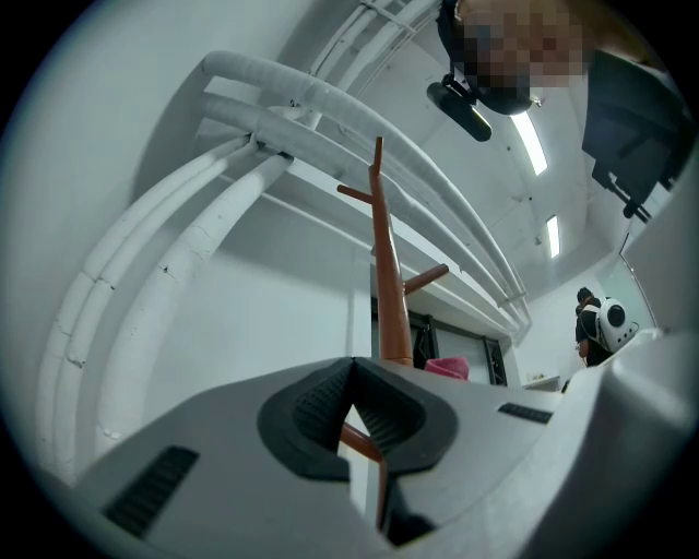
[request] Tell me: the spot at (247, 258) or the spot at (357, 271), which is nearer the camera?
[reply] The spot at (247, 258)
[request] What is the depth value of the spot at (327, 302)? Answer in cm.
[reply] 62.0cm
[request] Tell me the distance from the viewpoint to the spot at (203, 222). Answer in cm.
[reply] 26.5cm
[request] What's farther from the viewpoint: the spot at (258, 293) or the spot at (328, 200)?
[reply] The spot at (328, 200)
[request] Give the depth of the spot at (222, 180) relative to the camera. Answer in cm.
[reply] 57.9cm
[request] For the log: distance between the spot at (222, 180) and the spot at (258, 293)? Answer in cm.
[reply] 59.1cm
